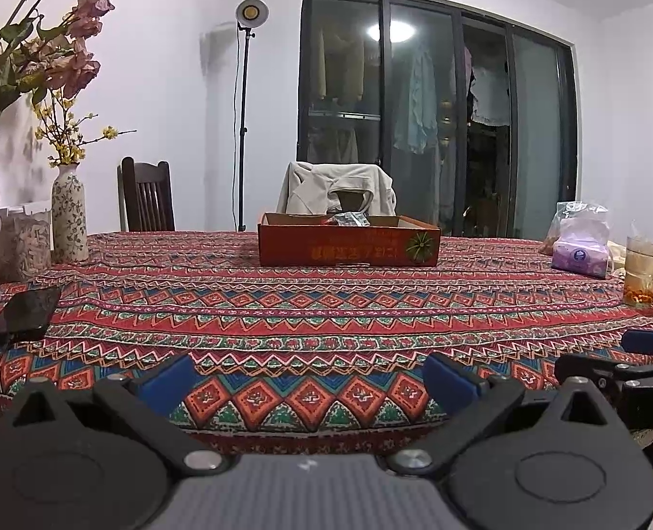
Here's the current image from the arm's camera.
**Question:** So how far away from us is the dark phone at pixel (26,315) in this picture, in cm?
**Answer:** Somewhere near 29.1 cm.

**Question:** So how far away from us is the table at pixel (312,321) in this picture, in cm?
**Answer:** Somewhere near 37.5 cm.

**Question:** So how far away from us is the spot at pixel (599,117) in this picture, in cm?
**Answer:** Somewhere near 225.4 cm.

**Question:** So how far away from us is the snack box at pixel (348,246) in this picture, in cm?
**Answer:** Somewhere near 61.4 cm.

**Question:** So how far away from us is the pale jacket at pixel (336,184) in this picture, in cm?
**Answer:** Somewhere near 160.2 cm.

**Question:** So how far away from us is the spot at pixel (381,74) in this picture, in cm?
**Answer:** Somewhere near 223.7 cm.

